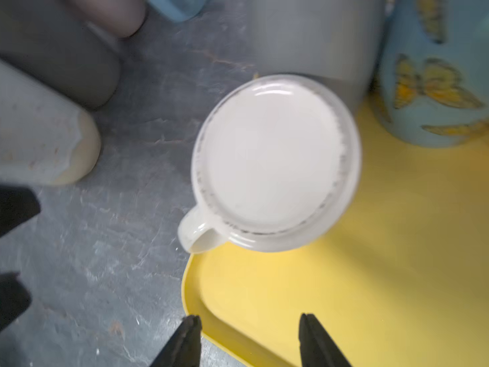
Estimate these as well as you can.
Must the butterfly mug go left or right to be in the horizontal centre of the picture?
left
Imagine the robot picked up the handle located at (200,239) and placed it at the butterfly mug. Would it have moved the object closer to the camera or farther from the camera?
closer
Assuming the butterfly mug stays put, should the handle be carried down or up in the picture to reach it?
up
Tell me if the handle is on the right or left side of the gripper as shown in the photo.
left
